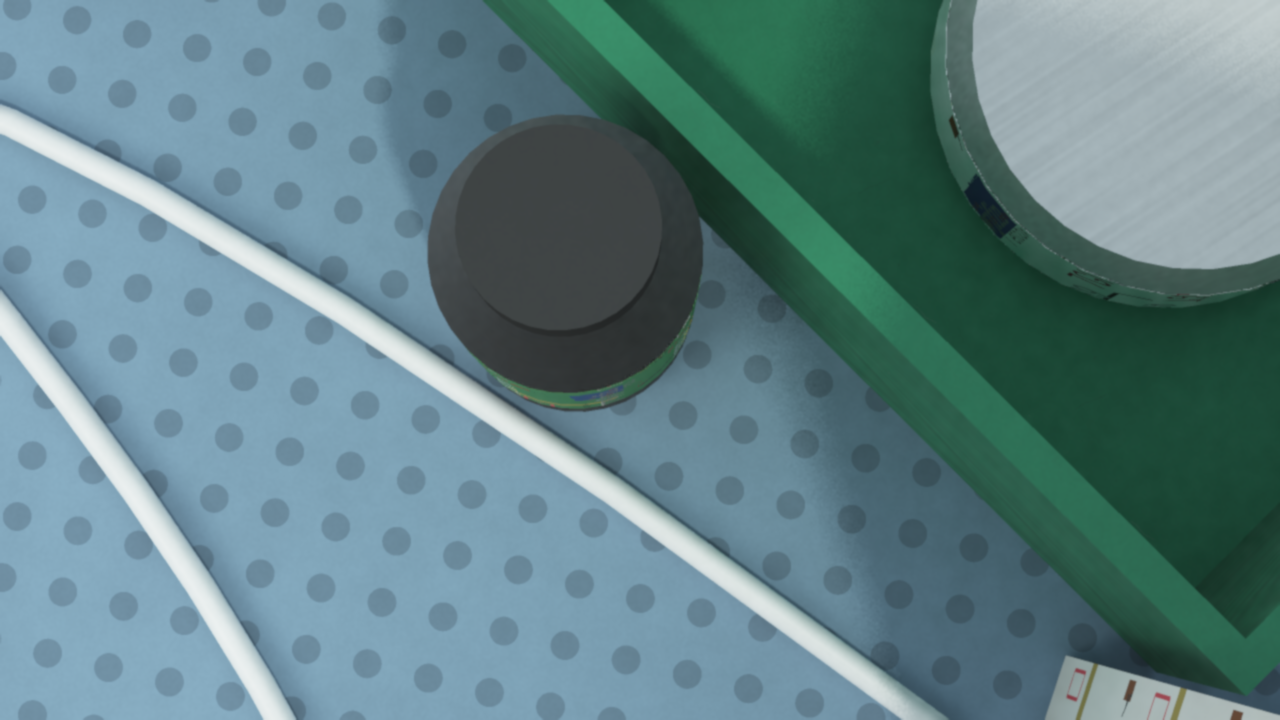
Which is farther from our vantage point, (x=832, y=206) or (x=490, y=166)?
(x=832, y=206)

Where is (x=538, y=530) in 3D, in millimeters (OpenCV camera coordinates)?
(-19, 31, 500)

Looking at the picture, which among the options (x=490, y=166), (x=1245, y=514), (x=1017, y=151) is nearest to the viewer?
(x=490, y=166)

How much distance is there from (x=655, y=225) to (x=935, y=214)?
4.73 inches

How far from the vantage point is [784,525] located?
1.641ft

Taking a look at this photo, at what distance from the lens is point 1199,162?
46.6cm

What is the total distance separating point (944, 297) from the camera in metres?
0.50

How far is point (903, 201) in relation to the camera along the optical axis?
0.50 meters

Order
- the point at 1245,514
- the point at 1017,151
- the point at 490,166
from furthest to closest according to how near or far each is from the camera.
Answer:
the point at 1245,514, the point at 1017,151, the point at 490,166

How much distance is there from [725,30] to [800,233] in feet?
0.28

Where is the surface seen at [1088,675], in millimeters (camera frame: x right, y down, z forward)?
(77, 54, 468)

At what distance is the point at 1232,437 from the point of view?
498mm

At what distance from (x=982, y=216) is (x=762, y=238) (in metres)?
0.06

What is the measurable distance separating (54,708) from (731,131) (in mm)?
172

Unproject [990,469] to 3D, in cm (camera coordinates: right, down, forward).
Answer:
(5.9, 1.8, 45.5)

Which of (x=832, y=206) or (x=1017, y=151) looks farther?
(x=832, y=206)

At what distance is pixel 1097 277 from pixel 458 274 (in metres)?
0.12

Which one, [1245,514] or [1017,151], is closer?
[1017,151]

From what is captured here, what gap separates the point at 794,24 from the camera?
503 millimetres

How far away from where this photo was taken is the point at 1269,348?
49.9 cm

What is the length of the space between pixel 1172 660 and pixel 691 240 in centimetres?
11.6

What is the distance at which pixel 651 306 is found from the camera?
0.41 m

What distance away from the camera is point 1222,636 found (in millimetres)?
424
